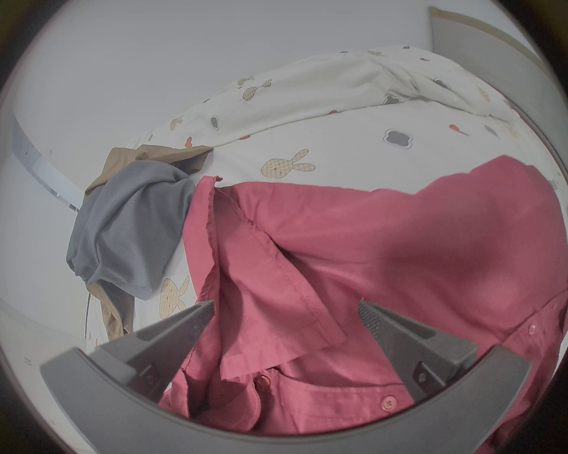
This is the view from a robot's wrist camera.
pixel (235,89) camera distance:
35 cm.
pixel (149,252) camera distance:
17 cm.
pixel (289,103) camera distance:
28 cm.
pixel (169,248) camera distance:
20 cm.
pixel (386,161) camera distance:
17 cm.
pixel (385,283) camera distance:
9 cm.
